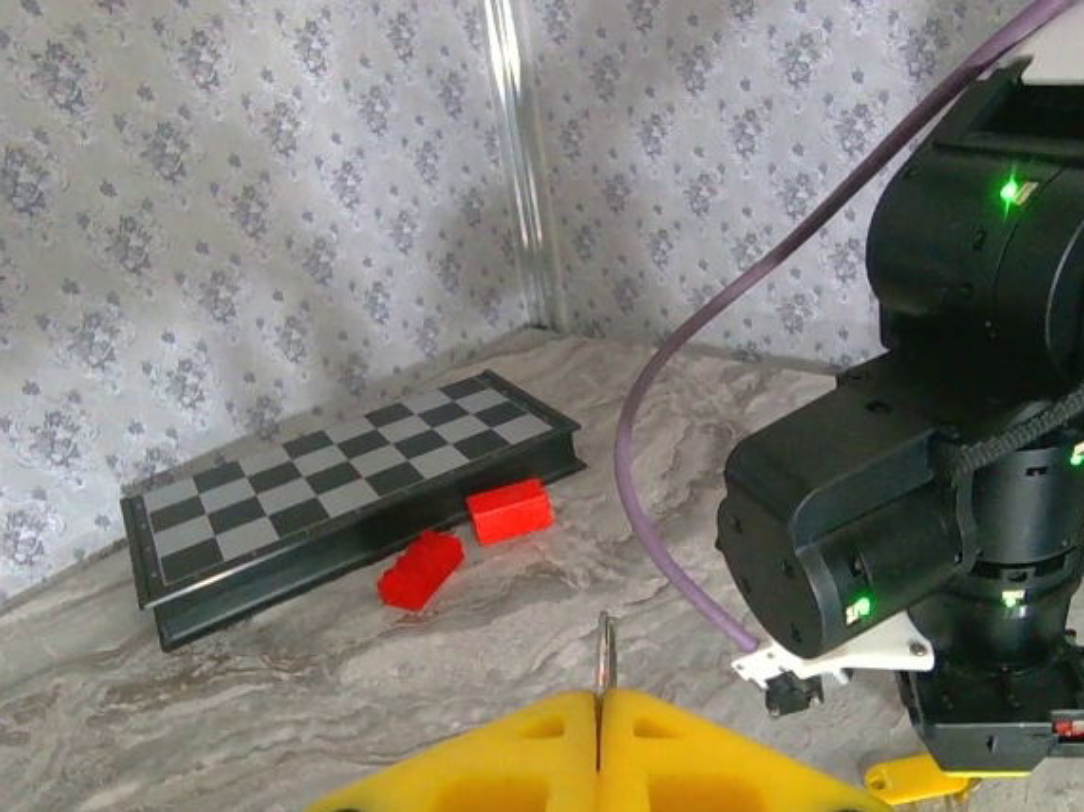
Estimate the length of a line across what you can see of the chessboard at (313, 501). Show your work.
True size ~ 35.3 cm
Endpoints: (135, 579), (542, 403)
Size in pixels = sqrt((542 - 135)**2 + (579 - 403)**2) = 443 px
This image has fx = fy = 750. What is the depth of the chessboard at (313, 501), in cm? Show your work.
Distance = focal length * true size / size in pixels = 750 * 35.3 / 443 = 59.8 cm
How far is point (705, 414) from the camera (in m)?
0.721
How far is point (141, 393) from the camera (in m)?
0.662
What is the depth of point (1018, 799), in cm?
34.9
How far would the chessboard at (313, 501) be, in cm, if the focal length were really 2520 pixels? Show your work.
Distance = focal length * true size / size in pixels = 2520 * 35.3 / 443 = 200.8 cm
